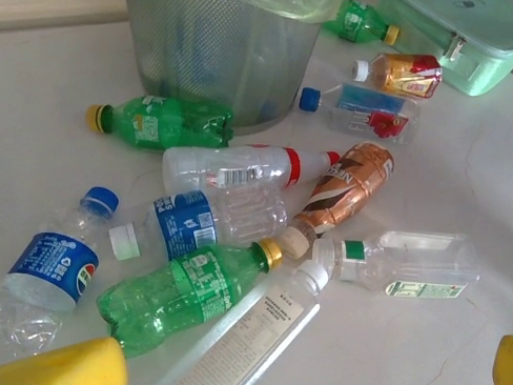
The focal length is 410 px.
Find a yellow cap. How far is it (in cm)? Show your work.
Pixel: (270, 246)
Edge pixels: (265, 239), (278, 265)
Span in the image = √((278 − 265)² + (265 − 239)²) = 29 px
True span ≈ 2.8 cm
Depth = focal length × true span / span in the image = 410 × 2.8 / 29 = 39.6 cm
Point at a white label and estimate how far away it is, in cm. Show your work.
Pixel: (249, 341)
Edge pixels: (216, 342), (249, 373)
Span in the image = √((249 − 216)² + (373 − 342)²) = 45 px
True span ≈ 3.4 cm
Depth = focal length × true span / span in the image = 410 × 3.4 / 45 = 31.0 cm
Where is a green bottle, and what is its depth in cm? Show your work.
Pixel: (190, 291)
Edge pixels: (110, 328), (278, 245)
Span in the image = √((278 − 110)² + (328 − 245)²) = 187 px
True span ≈ 15.7 cm
Depth = focal length × true span / span in the image = 410 × 15.7 / 187 = 34.4 cm
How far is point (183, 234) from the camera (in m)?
0.364
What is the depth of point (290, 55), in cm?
45.4
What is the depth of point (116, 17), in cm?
63.4
